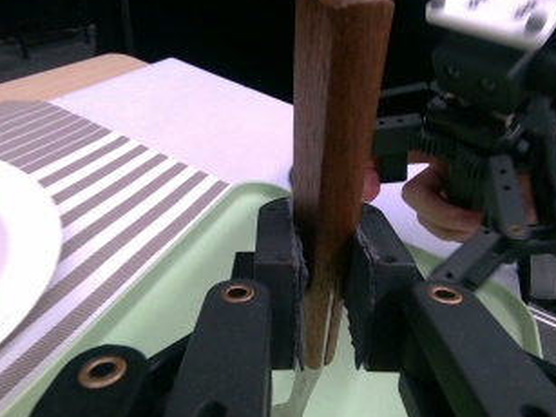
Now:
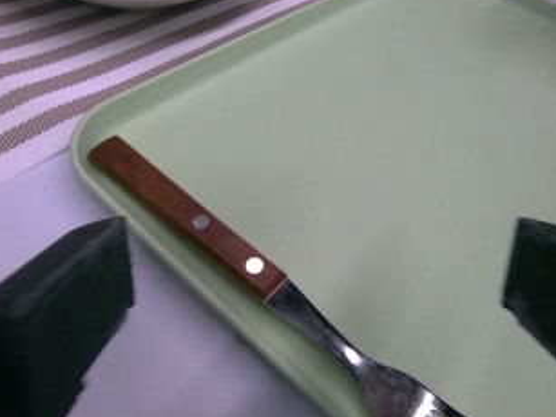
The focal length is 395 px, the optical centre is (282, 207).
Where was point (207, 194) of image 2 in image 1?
out of view
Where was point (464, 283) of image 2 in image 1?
out of view
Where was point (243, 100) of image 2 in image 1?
out of view
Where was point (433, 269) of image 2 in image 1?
out of view
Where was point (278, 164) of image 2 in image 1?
out of view
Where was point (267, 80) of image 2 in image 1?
out of view
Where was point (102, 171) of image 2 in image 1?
out of view
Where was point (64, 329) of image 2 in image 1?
on the gripper
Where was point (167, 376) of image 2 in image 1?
out of view
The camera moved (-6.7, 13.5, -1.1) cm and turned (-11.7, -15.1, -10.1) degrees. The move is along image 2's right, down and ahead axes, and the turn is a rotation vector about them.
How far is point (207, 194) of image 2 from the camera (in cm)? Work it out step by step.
Same point in image 1: out of view, so can't triangulate
Depth by eye: about 17.4 cm
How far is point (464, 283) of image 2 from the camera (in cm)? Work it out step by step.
Same point in image 1: out of view, so can't triangulate
Depth by eye: about 16.8 cm
